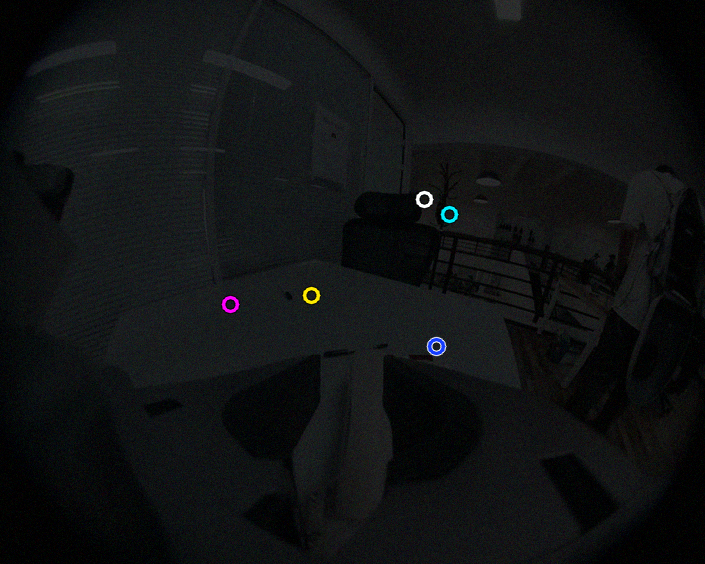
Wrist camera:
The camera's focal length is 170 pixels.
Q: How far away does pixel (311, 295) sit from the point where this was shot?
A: 0.56 meters.
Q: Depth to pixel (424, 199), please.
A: 4.89 meters.
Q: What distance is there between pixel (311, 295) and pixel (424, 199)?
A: 5.62 meters.
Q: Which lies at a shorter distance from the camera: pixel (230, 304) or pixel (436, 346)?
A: Pixel (436, 346).
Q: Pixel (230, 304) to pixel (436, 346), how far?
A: 0.59 meters.
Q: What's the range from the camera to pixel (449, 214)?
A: 5.31 meters.
